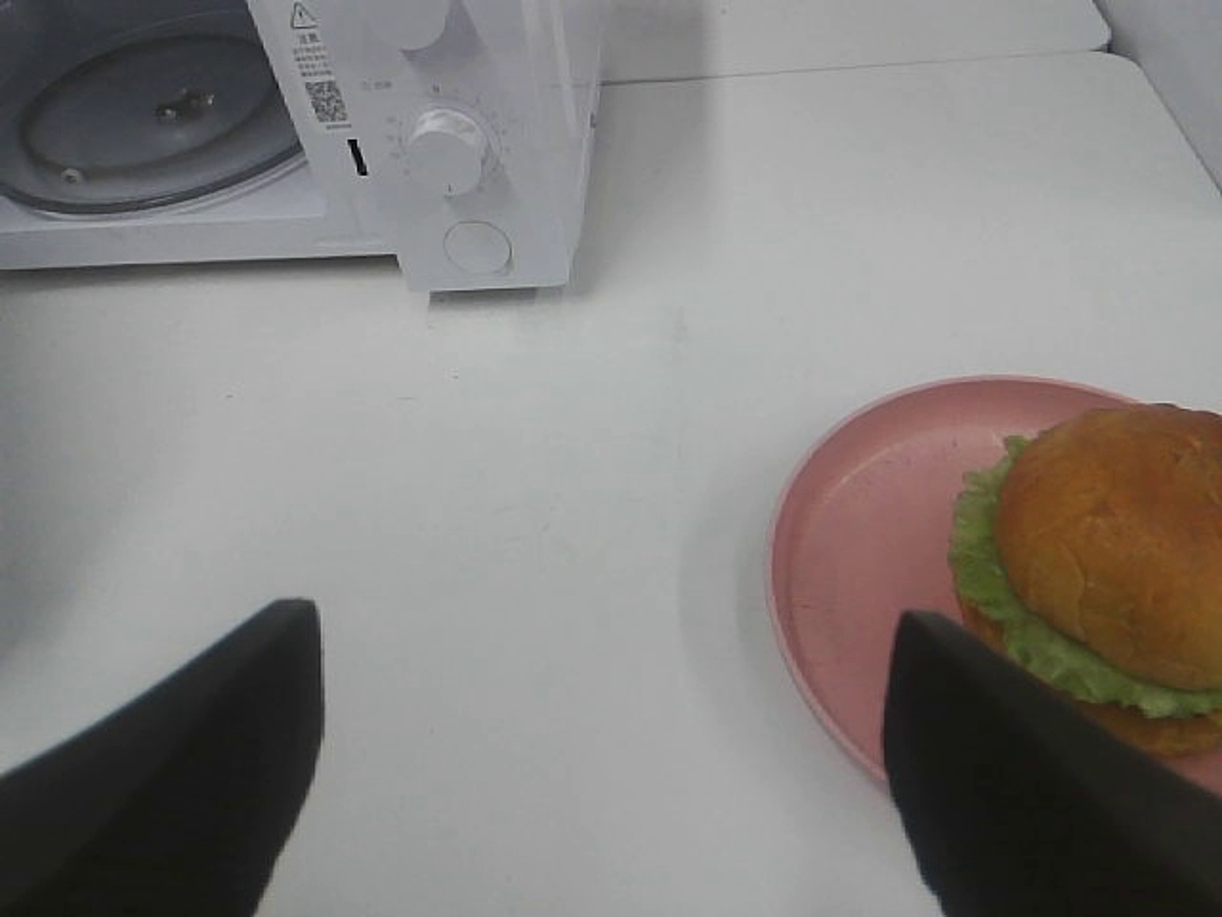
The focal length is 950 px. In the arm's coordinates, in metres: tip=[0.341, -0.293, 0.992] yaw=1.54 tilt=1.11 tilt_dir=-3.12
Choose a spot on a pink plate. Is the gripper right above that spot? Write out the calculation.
Pink plate: at (869, 554)
Spot straight below the gripper: below the image
Error right in the image ≈ 0.091 m
Error up in the image ≈ 0.166 m
Image right, in the arm's axes = (cos(yaw), sin(yaw)) = (cos(1.54), sin(1.54)) = (0.031, 1.000)
Image up, in the arm's axes = (-sin(yaw), cos(yaw)) = (-1.000, 0.031)
Move = error right × image right + error up × image up = 0.091 × (0.031, 1.000) + 0.166 × (-1.000, 0.031) = (-0.163, 0.096) m
New position = tip + move = (0.341, -0.293) + (-0.163, 0.096) = (0.178, -0.197) m
Length of the move = √((-0.163)² + 0.096²) = 0.189 m
Lined up (within 0.02 m)? 0.189 ≥ 0.02, so no
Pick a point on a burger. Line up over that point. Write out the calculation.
Burger: at (1112, 554)
Spot straight below the gripper: below the image
Error right in the image ≈ 0.142 m
Error up in the image ≈ 0.107 m
Image right, in the arm's axes = (cos(yaw), sin(yaw)) = (cos(1.54), sin(1.54)) = (0.031, 1.000)
Image up, in the arm's axes = (-sin(yaw), cos(yaw)) = (-1.000, 0.031)
Move = error right × image right + error up × image up = 0.142 × (0.031, 1.000) + 0.107 × (-1.000, 0.031) = (-0.103, 0.145) m
New position = tip + move = (0.341, -0.293) + (-0.103, 0.145) = (0.238, -0.148) m
Length of the move = √((-0.103)² + 0.145²) = 0.178 m
Already lined up (within 0.02 m)? 0.178 ≥ 0.02, so no
